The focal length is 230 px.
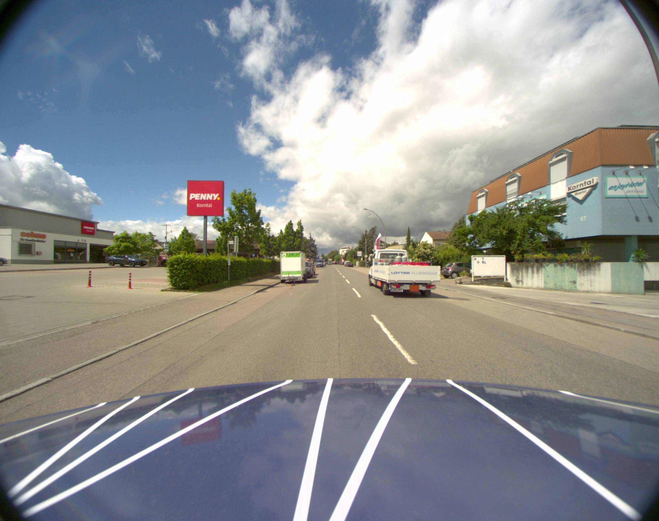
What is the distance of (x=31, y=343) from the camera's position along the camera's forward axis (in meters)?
4.75

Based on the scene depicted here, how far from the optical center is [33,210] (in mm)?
32287

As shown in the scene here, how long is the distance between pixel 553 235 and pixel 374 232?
176 feet

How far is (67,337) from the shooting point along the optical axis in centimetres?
515

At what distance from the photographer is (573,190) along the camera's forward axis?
1775 centimetres

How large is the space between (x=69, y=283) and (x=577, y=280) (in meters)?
31.8

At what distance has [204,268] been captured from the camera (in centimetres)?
1227

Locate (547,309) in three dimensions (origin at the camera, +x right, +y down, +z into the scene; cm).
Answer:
(781, 166, 834)

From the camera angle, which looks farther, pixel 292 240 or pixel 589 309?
pixel 292 240

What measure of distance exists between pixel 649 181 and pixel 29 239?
5989 cm

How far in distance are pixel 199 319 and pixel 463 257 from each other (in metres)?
28.5

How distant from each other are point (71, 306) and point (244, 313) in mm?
5726

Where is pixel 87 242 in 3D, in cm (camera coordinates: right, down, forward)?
(-3647, -311, 3472)

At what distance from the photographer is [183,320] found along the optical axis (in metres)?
6.86

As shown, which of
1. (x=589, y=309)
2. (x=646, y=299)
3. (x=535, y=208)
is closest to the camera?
(x=589, y=309)

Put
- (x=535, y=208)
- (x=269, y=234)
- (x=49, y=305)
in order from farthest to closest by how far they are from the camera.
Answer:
(x=269, y=234), (x=535, y=208), (x=49, y=305)

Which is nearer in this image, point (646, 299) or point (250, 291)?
point (250, 291)

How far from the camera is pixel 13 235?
26.7 m

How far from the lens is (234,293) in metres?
11.9

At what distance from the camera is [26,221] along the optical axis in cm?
3175

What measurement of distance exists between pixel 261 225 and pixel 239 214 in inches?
78.6

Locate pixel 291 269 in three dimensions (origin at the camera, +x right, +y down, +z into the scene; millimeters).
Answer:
(-2778, 480, 16582)
